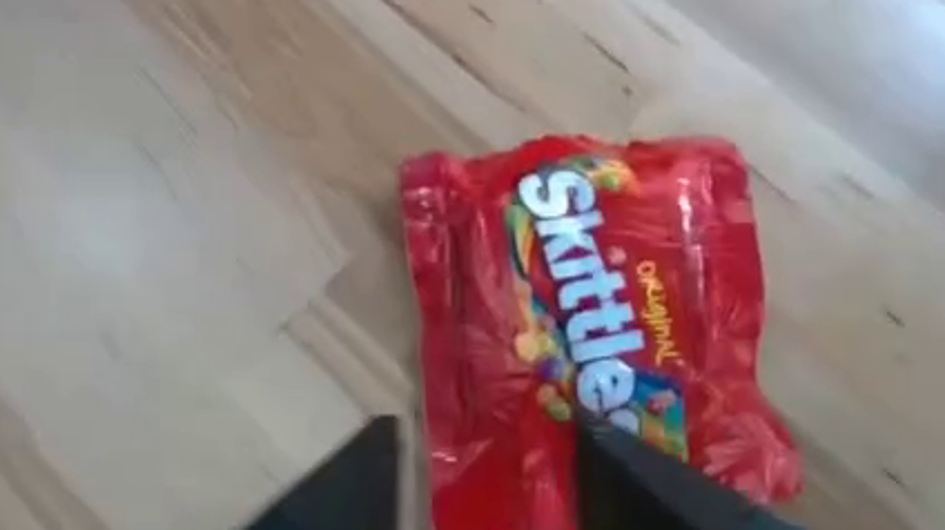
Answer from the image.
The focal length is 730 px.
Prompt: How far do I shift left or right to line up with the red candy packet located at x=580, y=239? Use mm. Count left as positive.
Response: -19

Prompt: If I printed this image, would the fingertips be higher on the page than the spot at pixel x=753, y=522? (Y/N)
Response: Y

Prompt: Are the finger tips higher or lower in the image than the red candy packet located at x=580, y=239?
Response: lower

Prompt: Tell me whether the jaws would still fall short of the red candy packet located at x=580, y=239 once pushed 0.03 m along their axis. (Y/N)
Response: Y

